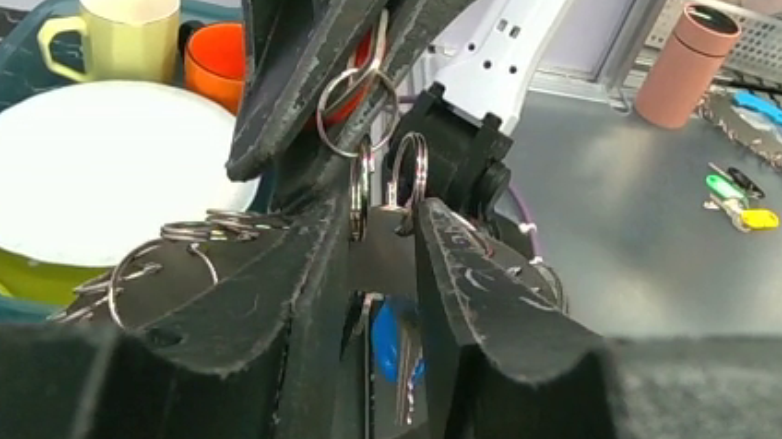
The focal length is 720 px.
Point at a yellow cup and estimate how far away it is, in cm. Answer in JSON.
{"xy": [124, 23], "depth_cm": 57.7}
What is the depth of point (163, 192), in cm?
50.9
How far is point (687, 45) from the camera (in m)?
0.78
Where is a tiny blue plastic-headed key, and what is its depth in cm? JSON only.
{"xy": [744, 98], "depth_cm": 92.9}
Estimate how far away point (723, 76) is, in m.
0.97
